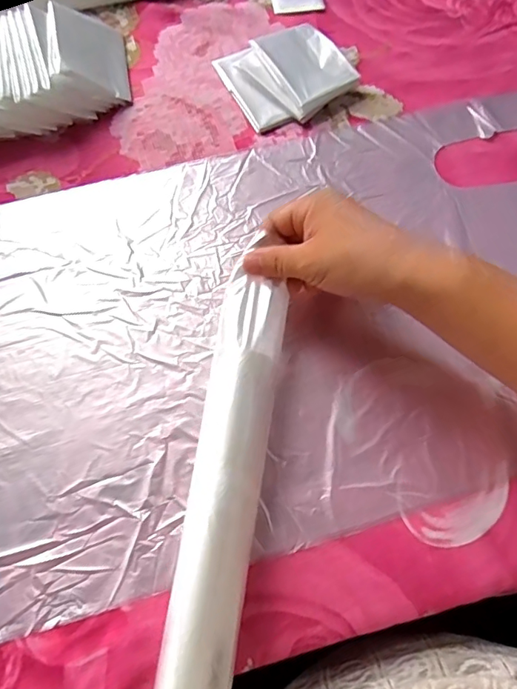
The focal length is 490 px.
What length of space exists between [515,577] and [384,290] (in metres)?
0.203

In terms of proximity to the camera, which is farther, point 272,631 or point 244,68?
point 244,68

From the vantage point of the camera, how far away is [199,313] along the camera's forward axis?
36.4 centimetres

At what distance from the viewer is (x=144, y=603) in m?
0.302

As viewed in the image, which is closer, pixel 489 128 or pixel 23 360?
pixel 23 360

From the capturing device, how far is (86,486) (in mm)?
325

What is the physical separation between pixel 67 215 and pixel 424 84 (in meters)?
0.323

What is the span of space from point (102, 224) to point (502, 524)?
0.355m

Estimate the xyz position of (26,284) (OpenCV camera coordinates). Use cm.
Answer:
(-17.4, -4.5, 36.9)

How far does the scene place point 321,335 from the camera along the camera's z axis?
35.9 centimetres

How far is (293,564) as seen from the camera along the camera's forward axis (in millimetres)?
309

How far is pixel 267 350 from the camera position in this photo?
0.323m

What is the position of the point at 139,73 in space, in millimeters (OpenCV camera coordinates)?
(-104, -238, 432)

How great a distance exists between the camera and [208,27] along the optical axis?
450 millimetres

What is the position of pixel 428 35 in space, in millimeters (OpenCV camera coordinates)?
(154, -281, 447)

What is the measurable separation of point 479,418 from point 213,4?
0.429 m

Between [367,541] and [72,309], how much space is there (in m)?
0.261

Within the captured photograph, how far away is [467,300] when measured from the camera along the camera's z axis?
265 millimetres

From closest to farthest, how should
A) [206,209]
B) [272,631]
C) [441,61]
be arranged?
[272,631] → [206,209] → [441,61]

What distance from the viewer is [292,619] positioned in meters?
0.303

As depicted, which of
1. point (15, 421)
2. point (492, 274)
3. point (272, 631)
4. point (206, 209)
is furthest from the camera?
point (206, 209)

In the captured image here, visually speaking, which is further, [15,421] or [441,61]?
[441,61]

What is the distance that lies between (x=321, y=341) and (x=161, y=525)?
166mm
